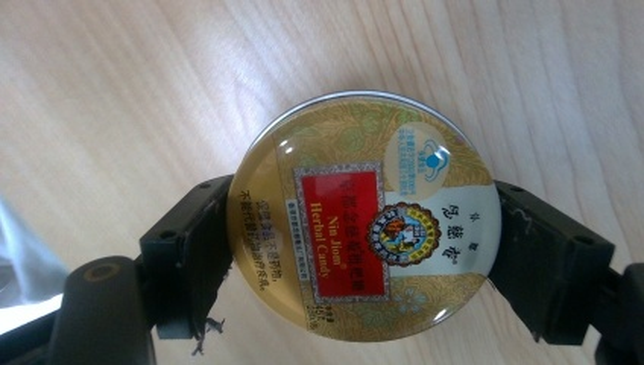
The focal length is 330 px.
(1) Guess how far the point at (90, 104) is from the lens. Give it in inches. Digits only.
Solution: 5.0
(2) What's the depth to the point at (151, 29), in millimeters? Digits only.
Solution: 114
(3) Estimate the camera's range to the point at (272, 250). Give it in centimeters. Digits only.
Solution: 8.4
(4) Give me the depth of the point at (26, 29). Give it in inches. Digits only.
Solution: 4.7
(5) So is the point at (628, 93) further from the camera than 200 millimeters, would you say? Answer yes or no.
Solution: No.
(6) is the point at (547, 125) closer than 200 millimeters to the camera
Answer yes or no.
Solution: Yes.
